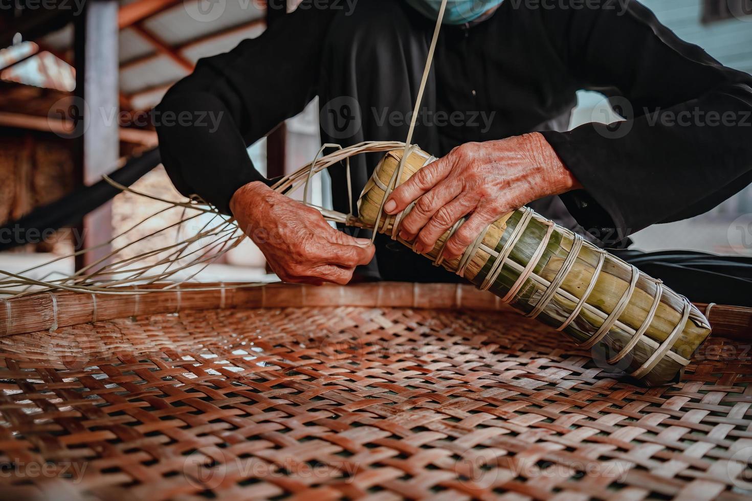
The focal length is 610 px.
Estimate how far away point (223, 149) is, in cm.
80.4
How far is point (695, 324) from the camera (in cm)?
60.2
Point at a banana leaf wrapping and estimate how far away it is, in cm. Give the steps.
Pixel: (559, 285)
Opposite edges: (370, 179), (692, 354)
Apparent size = √((692 − 370)² + (354 − 179)²) = 366 px
Actual size ≈ 37.0 cm
Distance from the camera = focal length × actual size / apparent size = 610 × 37.0 / 366 = 61.7 cm
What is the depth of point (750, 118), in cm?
65.5
